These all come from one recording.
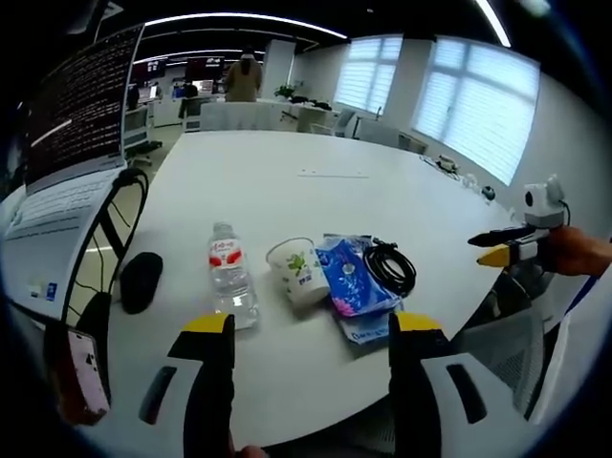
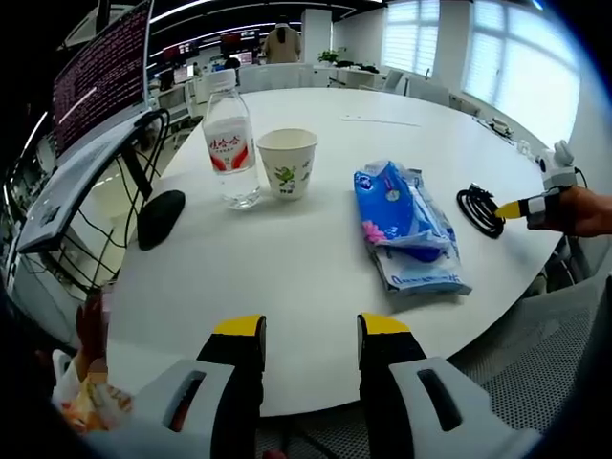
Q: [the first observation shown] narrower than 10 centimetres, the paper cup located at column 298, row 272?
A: Yes
